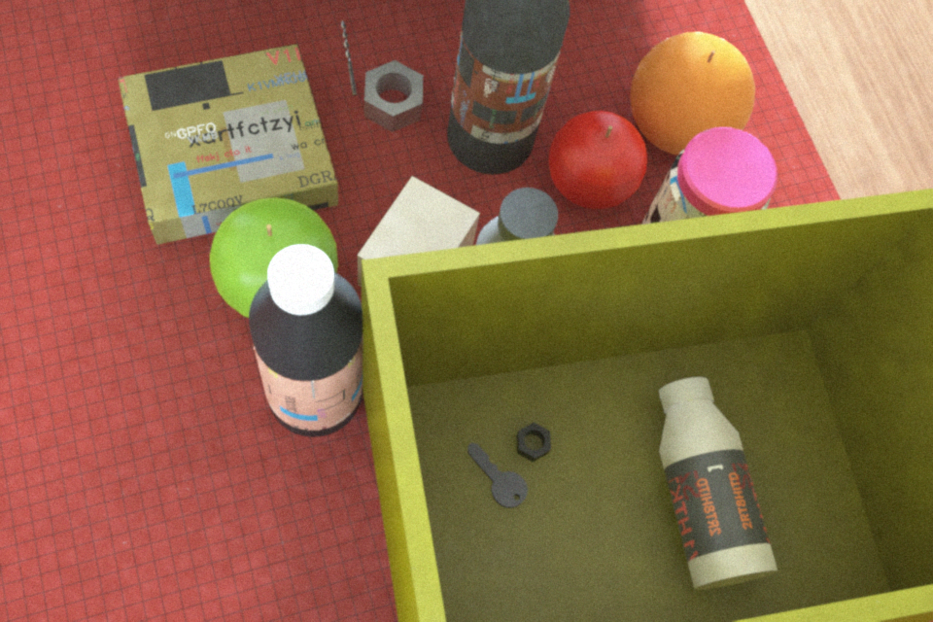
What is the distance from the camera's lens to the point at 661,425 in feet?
2.177

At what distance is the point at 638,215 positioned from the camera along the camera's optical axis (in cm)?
72.3

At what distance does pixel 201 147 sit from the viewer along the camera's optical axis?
67.9 centimetres

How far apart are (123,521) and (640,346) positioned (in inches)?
12.76

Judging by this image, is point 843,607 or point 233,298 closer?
point 843,607

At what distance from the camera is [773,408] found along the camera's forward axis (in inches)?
26.56

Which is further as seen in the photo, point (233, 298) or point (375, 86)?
point (375, 86)

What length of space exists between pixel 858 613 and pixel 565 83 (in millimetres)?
428

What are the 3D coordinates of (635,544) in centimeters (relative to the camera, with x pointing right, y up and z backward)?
(9.9, -13.8, -63.3)

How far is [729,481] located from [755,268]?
4.78 inches

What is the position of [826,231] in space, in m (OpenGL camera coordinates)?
(0.184, 0.040, -0.549)

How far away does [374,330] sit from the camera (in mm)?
491

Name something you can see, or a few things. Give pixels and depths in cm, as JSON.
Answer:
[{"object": "nut", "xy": [537, 432], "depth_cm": 64.8}, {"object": "key", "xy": [500, 479], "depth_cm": 63.8}]

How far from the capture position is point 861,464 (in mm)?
651

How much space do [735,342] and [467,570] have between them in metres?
0.226

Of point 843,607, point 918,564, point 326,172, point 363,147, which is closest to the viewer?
point 843,607

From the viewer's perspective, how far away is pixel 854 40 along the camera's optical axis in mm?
1957

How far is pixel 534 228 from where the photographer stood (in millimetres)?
550
